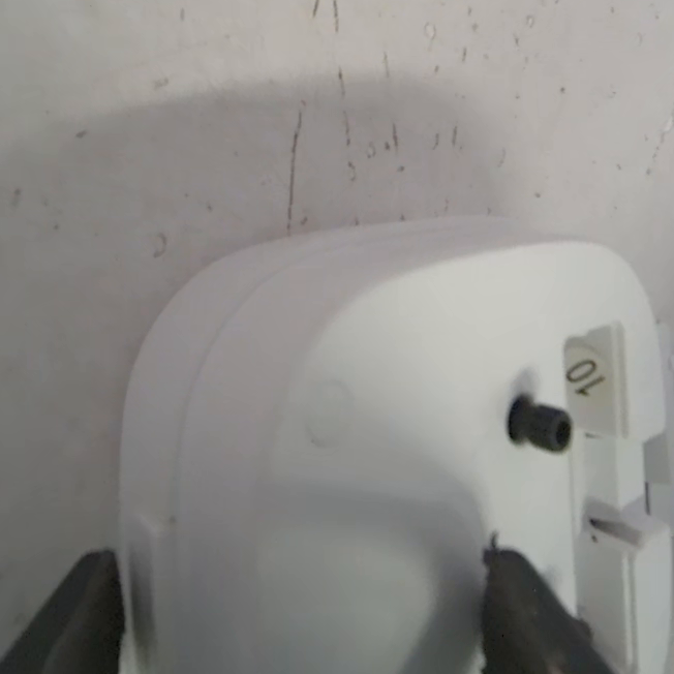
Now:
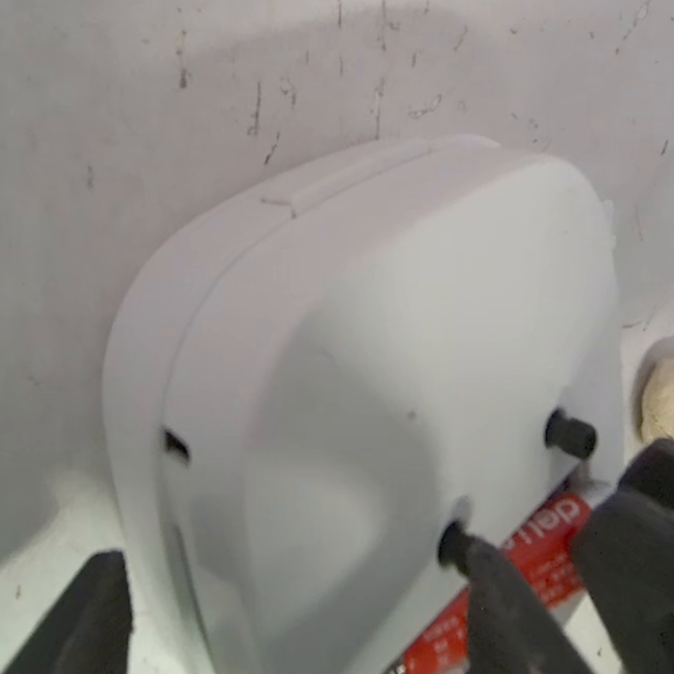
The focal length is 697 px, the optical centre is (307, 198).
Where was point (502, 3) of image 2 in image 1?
[522, 171]
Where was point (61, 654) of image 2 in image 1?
on the gripper
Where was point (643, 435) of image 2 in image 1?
out of view
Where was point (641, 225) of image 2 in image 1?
out of view
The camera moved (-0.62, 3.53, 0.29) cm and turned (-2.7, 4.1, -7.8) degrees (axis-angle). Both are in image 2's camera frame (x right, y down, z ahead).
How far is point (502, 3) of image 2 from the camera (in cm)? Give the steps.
Same point in image 1: (522, 171)
Lens distortion: small, but non-square pixels can throw off triangulation
Depth ≈ 16.4 cm
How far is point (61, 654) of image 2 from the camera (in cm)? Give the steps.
Same point in image 1: it moves with the camera, so can't triangulate
Depth ≈ 7.2 cm
